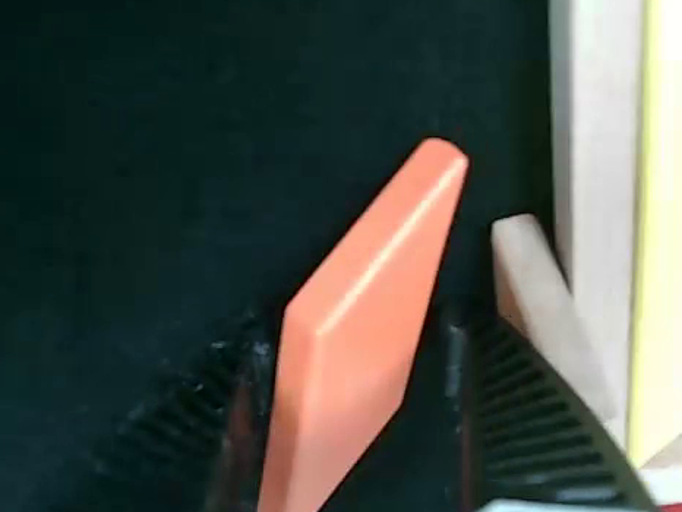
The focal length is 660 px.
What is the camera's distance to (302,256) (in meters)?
0.11

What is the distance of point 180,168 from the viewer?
103 mm

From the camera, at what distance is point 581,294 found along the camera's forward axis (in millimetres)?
108

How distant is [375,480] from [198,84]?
86 mm

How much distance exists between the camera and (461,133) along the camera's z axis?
102mm

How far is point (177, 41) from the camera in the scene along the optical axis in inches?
3.71

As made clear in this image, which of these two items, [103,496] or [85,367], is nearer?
[103,496]

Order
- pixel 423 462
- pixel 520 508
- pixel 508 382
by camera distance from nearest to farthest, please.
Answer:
1. pixel 520 508
2. pixel 508 382
3. pixel 423 462

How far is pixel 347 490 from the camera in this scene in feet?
0.45

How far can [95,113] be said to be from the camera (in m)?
0.10

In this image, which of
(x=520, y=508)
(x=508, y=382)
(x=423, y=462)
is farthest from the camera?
(x=423, y=462)

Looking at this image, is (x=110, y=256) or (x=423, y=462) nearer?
(x=110, y=256)

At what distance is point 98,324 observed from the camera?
0.12 meters

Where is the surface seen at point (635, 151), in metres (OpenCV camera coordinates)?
(0.043, -0.015, 0.097)

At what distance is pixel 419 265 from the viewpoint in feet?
0.34

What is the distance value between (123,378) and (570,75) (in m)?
0.09

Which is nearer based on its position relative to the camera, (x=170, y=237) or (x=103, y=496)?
(x=103, y=496)

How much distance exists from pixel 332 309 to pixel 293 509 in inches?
1.88

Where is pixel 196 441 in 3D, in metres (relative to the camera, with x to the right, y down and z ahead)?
(-0.020, 0.026, 0.095)

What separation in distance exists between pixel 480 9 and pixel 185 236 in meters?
0.06

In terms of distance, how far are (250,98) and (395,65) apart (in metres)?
0.02

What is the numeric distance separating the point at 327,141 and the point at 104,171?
1.38 inches

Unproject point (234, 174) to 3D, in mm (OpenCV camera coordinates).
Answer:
(-17, -13, 104)
